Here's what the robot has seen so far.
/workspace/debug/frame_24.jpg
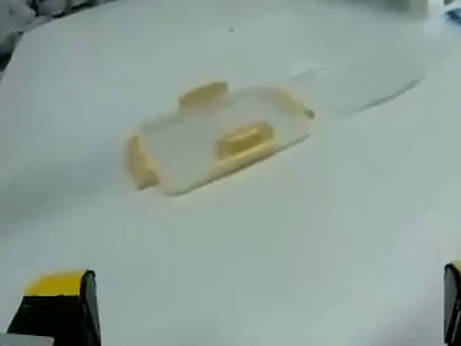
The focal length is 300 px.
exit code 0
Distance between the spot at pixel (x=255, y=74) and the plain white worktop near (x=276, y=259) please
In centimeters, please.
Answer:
28 cm
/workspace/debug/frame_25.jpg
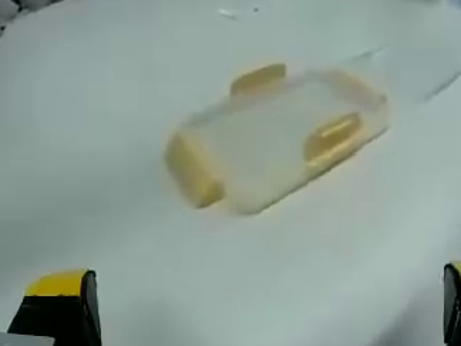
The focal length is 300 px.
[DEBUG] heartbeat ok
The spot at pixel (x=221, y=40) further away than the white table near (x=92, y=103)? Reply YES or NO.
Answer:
YES
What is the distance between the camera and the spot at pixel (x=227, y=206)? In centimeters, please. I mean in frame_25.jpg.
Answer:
20 cm
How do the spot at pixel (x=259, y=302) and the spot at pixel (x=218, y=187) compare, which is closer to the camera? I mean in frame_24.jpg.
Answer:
The spot at pixel (x=259, y=302)
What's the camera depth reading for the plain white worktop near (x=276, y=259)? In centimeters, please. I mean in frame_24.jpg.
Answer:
22 cm
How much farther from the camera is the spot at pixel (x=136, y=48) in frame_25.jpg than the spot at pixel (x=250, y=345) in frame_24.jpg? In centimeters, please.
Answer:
21 cm
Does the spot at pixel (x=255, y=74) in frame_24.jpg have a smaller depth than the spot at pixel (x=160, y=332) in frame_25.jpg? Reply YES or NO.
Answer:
NO
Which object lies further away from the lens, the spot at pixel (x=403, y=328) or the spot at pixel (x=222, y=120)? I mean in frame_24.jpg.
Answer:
The spot at pixel (x=222, y=120)
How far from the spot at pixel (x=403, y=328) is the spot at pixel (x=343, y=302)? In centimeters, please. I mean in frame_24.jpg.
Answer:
5 cm
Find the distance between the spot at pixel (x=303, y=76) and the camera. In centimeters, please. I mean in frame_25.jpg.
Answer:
30 cm
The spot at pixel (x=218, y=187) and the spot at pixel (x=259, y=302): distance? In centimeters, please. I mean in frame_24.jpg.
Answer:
11 cm
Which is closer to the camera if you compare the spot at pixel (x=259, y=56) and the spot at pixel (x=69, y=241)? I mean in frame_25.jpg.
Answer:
The spot at pixel (x=69, y=241)
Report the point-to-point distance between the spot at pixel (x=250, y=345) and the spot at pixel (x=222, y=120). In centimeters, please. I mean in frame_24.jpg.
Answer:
24 cm
